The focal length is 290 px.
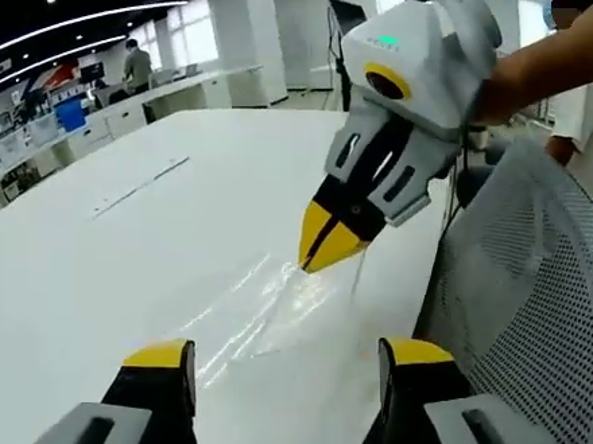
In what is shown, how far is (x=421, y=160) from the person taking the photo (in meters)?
0.160

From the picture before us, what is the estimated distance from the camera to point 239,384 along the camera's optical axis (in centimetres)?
21.4

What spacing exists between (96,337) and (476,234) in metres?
0.437

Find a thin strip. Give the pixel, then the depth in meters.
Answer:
[135, 189], 0.561 meters

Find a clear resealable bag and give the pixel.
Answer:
(248, 314)

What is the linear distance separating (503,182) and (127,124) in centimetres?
262.4

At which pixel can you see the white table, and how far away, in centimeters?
[46,289], 30.8 centimeters

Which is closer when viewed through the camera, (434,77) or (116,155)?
(434,77)

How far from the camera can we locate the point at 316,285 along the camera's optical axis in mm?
302

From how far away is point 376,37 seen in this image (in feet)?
0.363

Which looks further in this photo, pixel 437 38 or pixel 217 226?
pixel 217 226

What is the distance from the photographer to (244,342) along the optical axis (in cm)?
25.0

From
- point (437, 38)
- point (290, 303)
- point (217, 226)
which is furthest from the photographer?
point (217, 226)

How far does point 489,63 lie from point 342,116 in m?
0.782

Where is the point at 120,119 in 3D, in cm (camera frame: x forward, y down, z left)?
(200.8, -87.8, 150.9)

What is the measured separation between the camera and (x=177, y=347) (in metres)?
0.096

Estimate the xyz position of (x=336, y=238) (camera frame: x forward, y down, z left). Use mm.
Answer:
(186, 11, -26)

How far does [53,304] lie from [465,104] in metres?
0.496

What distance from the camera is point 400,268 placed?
0.308m

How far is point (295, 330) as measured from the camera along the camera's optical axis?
25.8 centimetres
